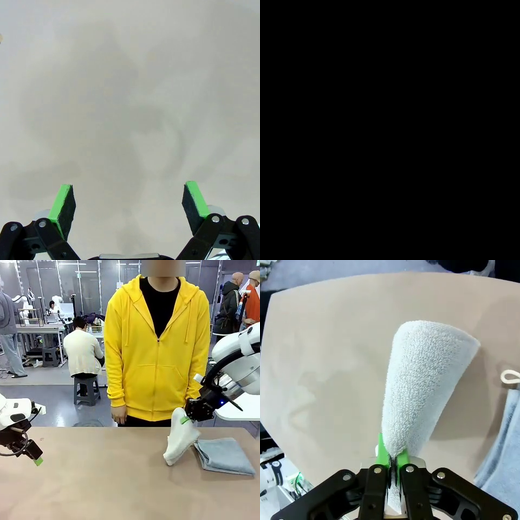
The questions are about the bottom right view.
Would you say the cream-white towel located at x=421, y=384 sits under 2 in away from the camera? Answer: no
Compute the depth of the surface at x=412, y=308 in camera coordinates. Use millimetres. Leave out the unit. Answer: 308
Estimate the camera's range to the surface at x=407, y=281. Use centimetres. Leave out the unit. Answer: 30.9
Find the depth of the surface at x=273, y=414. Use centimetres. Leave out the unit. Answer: 67.3
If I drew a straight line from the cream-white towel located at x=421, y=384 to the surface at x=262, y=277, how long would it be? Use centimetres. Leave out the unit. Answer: 506.9
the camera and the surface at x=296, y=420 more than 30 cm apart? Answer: yes
